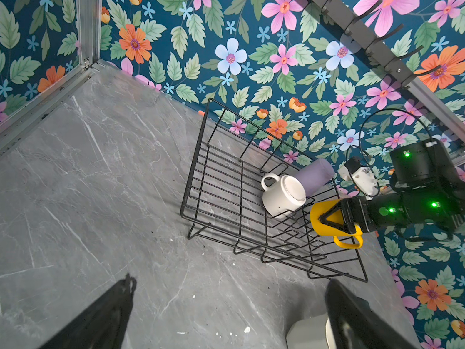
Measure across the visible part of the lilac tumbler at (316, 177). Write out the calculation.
Real span ≈ 6.5 cm
Edges: (308, 165), (322, 185)
Span in pixels = √((322 - 308)² + (185 - 165)²) = 24 px
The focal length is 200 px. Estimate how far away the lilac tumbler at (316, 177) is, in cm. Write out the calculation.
Distance = focal length · real span / span in pixels = 200 · 6.5 / 24 = 54.2 cm
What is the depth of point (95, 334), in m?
0.067
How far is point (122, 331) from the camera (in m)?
0.085
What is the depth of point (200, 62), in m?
0.568
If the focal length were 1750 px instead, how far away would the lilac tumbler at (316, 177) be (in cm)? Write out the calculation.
Distance = focal length · real span / span in pixels = 1750 · 6.5 / 24 = 474.0 cm
